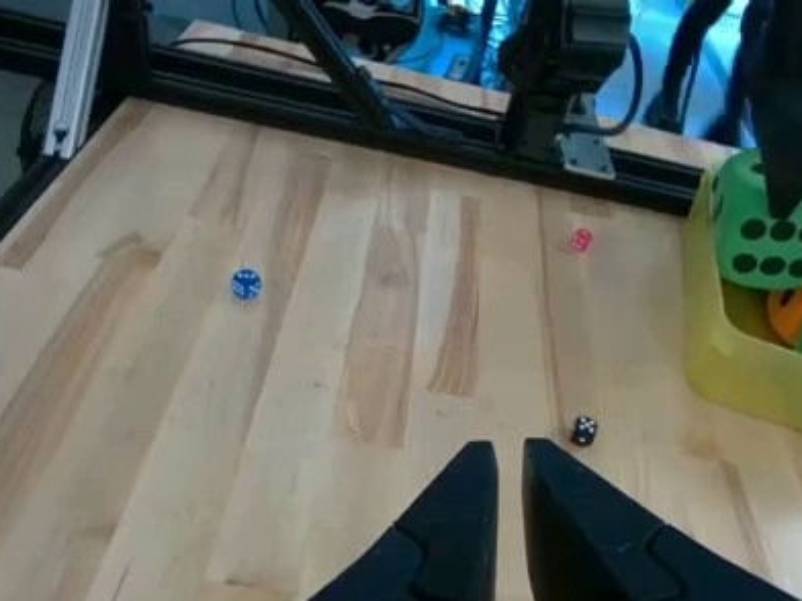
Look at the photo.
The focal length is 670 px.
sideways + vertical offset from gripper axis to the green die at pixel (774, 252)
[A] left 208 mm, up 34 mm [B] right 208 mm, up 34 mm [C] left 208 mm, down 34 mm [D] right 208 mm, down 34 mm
D
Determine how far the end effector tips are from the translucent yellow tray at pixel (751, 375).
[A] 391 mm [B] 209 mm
A
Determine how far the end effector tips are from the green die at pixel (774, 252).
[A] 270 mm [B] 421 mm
B
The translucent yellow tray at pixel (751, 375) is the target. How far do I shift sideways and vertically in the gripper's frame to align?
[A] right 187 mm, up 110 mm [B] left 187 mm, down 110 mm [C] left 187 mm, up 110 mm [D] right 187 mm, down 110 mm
D
